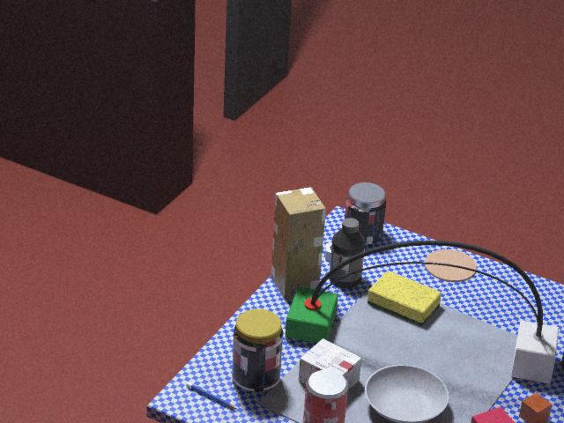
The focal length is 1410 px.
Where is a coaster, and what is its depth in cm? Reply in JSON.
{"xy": [448, 271], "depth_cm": 264.9}
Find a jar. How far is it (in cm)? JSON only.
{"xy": [257, 350], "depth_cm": 229.3}
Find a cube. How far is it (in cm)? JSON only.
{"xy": [535, 409], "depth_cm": 230.3}
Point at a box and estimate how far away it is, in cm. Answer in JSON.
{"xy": [331, 361], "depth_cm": 234.7}
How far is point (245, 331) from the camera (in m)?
2.29
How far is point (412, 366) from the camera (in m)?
2.38
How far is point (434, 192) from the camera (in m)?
4.13
